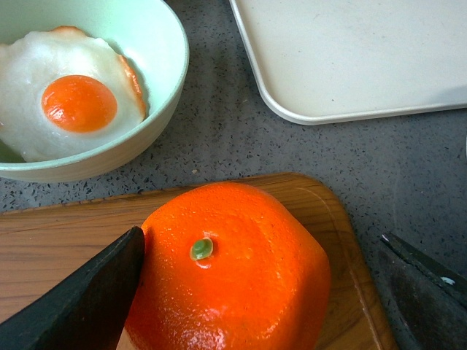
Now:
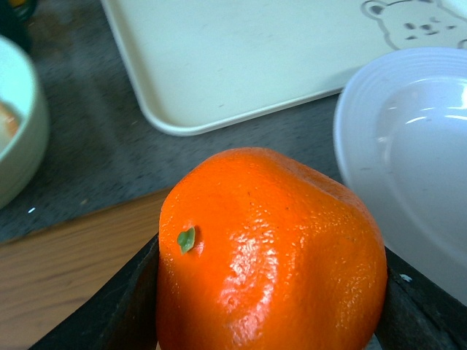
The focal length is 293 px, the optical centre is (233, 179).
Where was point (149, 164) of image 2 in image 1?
[258, 146]
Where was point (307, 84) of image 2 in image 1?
[419, 94]
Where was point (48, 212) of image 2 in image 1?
[159, 174]
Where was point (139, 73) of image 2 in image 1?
[252, 51]
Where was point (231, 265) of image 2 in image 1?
moved
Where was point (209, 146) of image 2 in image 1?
[318, 139]
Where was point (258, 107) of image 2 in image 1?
[369, 109]
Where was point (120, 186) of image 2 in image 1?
[229, 162]
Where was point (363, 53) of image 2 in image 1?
out of view
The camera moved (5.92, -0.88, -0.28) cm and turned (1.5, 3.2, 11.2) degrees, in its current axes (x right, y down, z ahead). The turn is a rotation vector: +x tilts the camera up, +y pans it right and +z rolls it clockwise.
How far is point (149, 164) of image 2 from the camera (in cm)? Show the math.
Same point in image 1: (258, 146)
Lens distortion: small
Without the rotation = (258, 146) rotated by (-1.5, -3.2, -11.2) degrees = (236, 151)
Shift in x = 236 - 149 = 87 px
Pixels from centre = 236 - 233 = 3 px
Depth = (focal length · move right - pixels from centre · move ahead) / shift = (293 · 5.92 - 3 · (-0.28)) / 87 = (1734.56 - (-0.84)) / 87 = 1735.4 / 87 = 19.9 cm
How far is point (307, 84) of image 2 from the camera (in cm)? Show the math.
Same point in image 1: (419, 94)
Lens distortion: small
Without the rotation = (419, 94) rotated by (-1.5, -3.2, -11.2) degrees = (377, 73)
Shift in x = 377 - 307 = 70 px
Pixels from centre = 377 - 233 = 144 px
Depth = (focal length · move right - pixels from centre · move ahead) / shift = (293 · 5.92 - 144 · (-0.28)) / 70 = (1734.56 - (-40.32)) / 70 = 1774.88 / 70 = 25.4 cm
